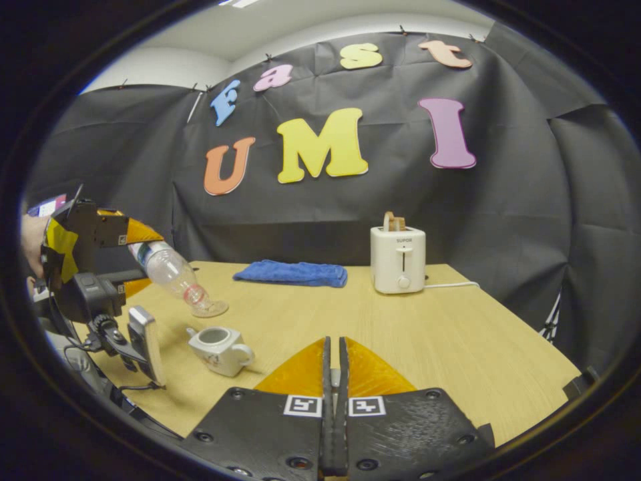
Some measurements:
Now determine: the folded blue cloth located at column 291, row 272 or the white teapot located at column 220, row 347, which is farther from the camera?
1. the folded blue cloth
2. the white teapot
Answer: 1.
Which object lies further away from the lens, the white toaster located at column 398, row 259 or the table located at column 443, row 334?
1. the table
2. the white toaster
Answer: 2.
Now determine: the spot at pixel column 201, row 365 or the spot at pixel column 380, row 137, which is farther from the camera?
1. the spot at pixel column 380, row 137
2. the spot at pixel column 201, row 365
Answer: 1.
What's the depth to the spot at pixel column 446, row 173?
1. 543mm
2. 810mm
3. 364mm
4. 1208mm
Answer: 1.
